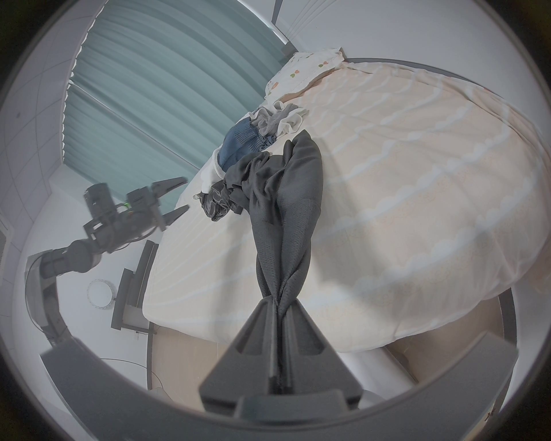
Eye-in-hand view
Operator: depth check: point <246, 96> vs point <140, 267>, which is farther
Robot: Point <140, 267>
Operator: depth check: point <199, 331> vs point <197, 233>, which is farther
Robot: Point <197, 233>
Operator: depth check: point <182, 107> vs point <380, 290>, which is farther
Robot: Point <182, 107>
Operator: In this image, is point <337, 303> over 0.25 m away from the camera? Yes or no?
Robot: No
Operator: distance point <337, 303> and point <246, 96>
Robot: 1.751 m
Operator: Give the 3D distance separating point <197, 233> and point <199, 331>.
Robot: 0.365 m
